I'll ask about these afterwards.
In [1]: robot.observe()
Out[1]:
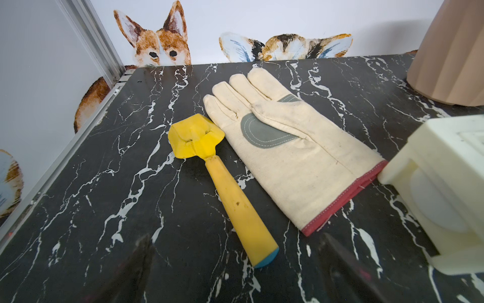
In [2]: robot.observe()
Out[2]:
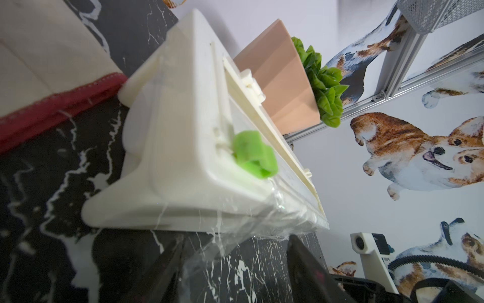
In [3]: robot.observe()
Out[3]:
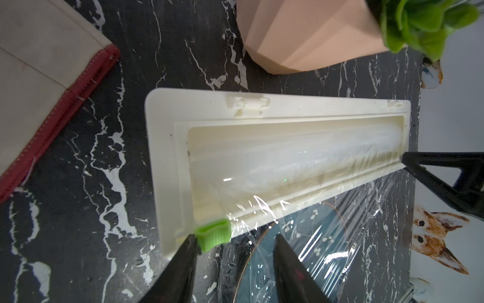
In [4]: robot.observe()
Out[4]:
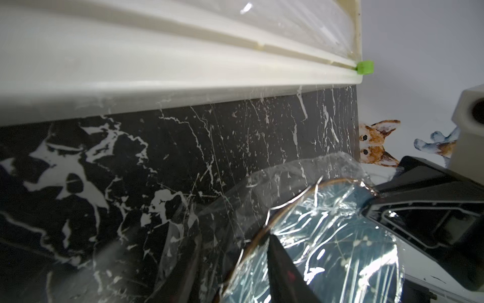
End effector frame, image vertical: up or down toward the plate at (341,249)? down
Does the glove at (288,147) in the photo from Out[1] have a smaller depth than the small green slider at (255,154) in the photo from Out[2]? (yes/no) No
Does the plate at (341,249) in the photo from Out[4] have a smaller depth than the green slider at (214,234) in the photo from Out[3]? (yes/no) No
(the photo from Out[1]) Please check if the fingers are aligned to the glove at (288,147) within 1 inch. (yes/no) No
